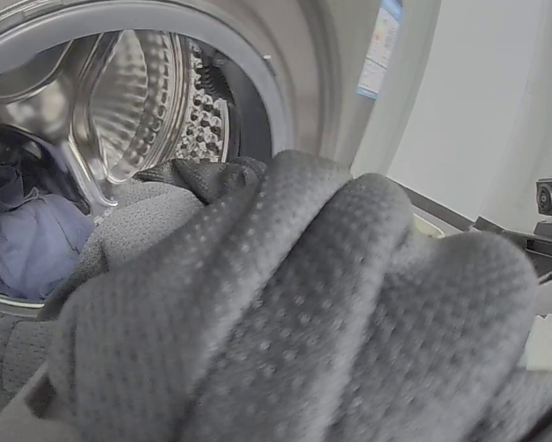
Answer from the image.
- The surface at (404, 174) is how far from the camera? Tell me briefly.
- Estimated at 248.4 cm.
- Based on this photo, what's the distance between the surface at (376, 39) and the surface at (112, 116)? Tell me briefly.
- About 37.8 cm, straight-line.
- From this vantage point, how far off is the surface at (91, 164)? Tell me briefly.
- Estimated at 45.4 cm.
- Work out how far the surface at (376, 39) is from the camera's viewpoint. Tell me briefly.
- 32.8 cm.
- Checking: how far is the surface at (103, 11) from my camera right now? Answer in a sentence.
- The camera is 12.0 cm from the surface at (103, 11).
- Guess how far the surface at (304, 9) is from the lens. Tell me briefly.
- About 22.9 cm.
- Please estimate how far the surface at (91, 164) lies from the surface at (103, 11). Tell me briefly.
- Around 39.1 cm, point to point.
